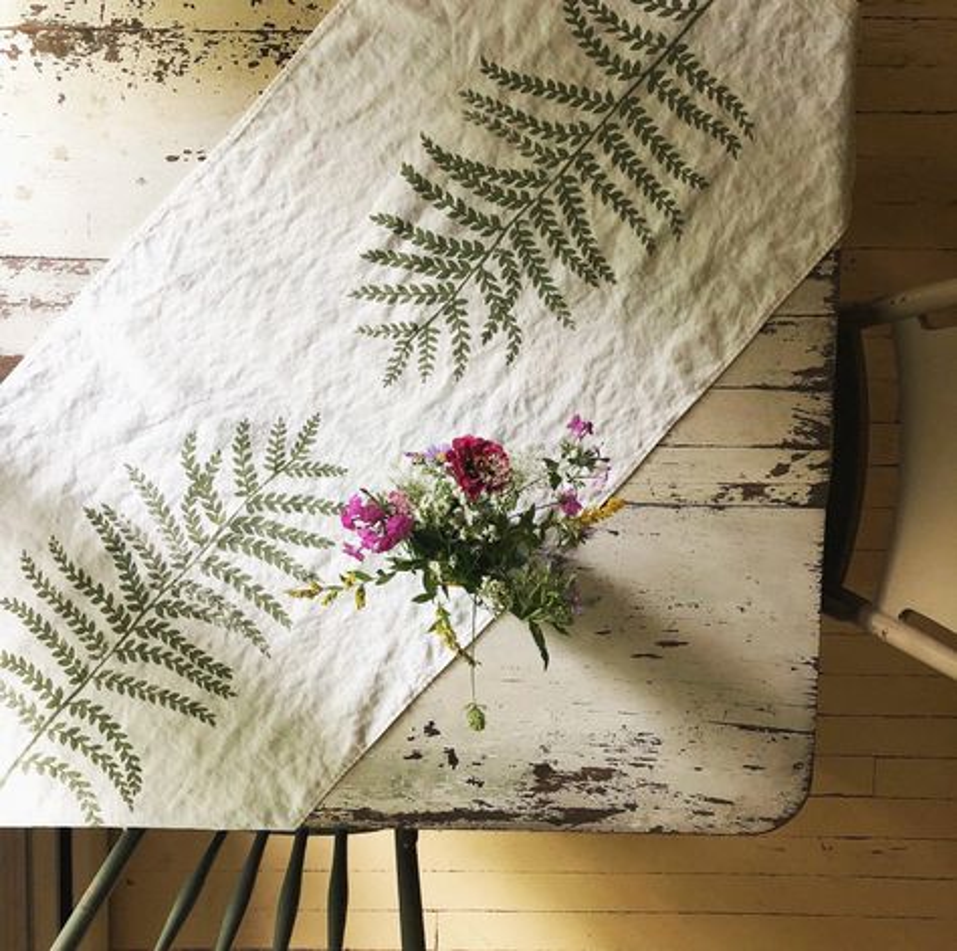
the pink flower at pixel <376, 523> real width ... 0.2 ft
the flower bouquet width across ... 0.8 ft
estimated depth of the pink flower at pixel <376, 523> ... 4.3 ft
